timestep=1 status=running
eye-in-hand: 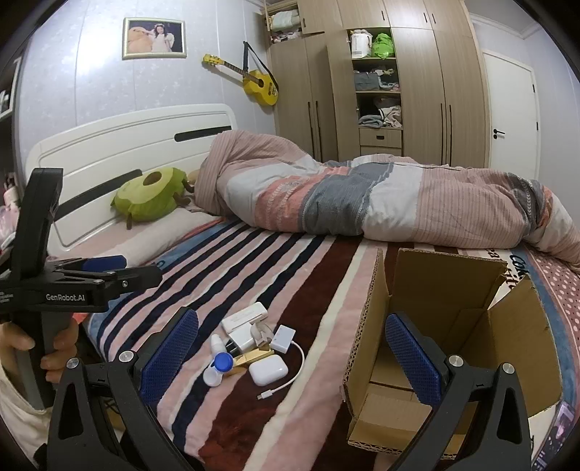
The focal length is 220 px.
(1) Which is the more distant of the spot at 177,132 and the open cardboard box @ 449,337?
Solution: spot at 177,132
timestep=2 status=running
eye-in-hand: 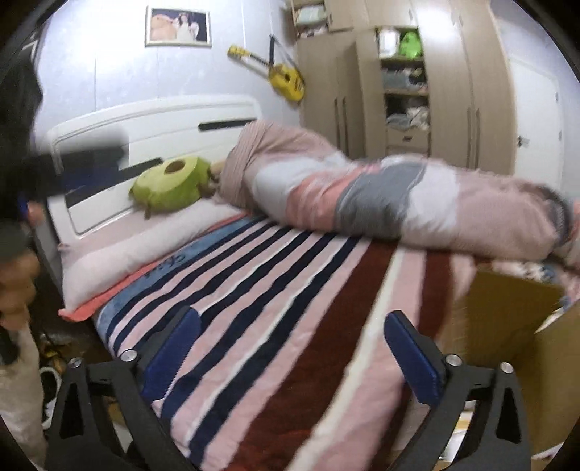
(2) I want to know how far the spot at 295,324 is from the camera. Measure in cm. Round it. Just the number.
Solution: 36
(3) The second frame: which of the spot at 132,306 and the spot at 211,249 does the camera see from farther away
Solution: spot at 211,249
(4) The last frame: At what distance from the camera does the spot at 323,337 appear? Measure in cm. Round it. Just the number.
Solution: 32
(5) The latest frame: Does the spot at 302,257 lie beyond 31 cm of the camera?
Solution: yes
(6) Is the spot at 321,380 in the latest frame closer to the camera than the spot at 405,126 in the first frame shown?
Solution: yes
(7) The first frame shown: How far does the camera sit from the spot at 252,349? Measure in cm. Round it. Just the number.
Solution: 34
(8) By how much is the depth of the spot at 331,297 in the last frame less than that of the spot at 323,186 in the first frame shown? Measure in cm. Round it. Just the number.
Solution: 25
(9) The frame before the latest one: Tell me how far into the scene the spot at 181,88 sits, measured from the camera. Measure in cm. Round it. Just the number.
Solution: 109
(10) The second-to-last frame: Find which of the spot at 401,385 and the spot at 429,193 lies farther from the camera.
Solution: spot at 429,193
